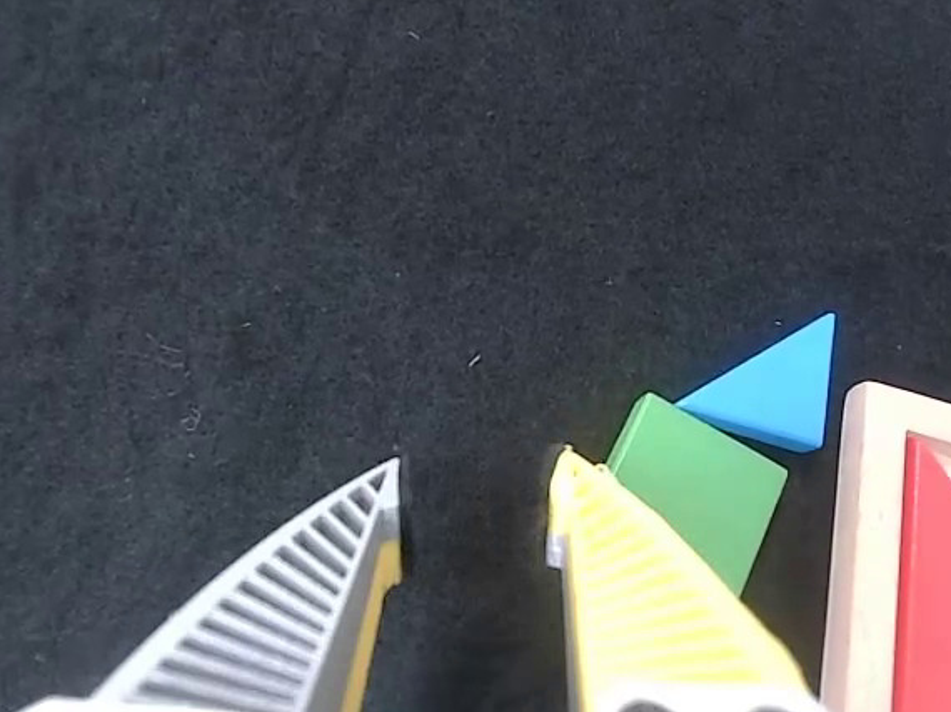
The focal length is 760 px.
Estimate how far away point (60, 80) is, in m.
0.18
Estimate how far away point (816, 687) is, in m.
0.16
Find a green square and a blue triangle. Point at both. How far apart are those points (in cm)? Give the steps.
Green square: at (713, 487), depth ≈ 15.9 cm
Blue triangle: at (769, 399), depth ≈ 17.2 cm
Offset across the image ≈ 2.5 cm
Depth offset = 17.2 − 15.9 = 1.3 cm
Distance = √(offset across the image² + depth offset²) = √(2.5² + 1.3²) = 2.8 cm
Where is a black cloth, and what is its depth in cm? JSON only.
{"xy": [279, 229], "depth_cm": 17.8}
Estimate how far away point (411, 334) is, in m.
0.17
